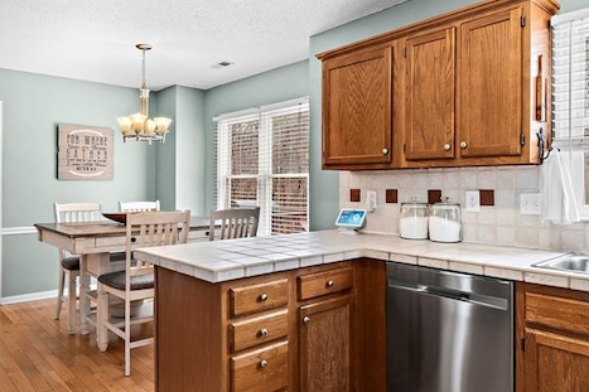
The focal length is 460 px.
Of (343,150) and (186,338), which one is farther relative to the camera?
(343,150)

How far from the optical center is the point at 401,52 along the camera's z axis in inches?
105

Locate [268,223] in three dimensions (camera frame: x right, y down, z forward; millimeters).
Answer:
(-289, 295, 4891)

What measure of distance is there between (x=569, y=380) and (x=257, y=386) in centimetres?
120

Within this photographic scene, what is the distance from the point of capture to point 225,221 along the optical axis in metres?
3.52

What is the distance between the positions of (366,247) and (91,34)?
2777mm

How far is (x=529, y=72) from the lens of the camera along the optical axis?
221 cm

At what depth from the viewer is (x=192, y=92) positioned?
5.60 meters

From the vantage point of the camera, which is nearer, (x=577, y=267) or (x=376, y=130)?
(x=577, y=267)

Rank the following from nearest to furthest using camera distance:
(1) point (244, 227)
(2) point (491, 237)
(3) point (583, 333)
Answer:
(3) point (583, 333)
(2) point (491, 237)
(1) point (244, 227)

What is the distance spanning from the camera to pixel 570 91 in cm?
242

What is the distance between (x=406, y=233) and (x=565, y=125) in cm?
99

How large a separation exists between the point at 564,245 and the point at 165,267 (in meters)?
1.96

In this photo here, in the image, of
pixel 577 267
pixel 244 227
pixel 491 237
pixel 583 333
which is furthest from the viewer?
pixel 244 227

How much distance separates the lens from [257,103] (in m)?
4.98

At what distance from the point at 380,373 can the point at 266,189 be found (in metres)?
2.76

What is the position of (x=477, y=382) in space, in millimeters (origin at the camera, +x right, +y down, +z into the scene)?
(781, 804, 2057)

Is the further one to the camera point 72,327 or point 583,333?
point 72,327

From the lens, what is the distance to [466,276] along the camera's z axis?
208cm

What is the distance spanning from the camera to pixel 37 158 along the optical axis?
4.79m

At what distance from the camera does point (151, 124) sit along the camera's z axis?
13.1 feet

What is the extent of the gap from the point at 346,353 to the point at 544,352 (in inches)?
35.4

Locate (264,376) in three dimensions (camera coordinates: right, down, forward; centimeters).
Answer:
(-13, 78, 198)
